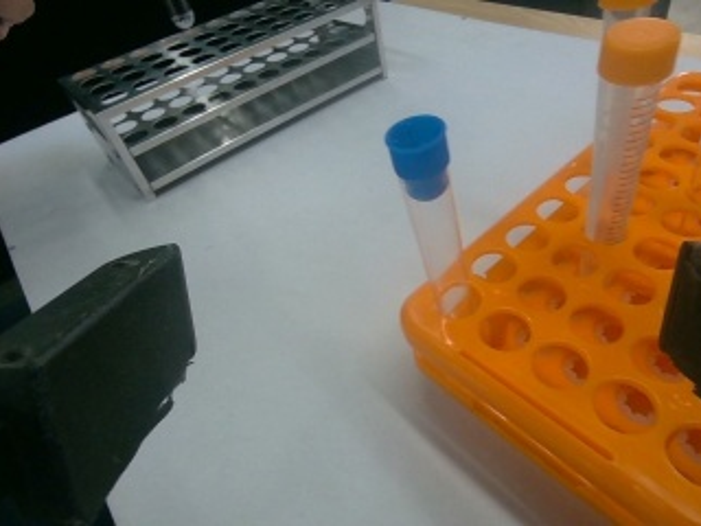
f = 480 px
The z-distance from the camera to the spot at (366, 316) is 0.248 metres.
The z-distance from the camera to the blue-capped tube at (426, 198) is 0.133 metres.
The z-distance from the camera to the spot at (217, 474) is 0.204 metres.
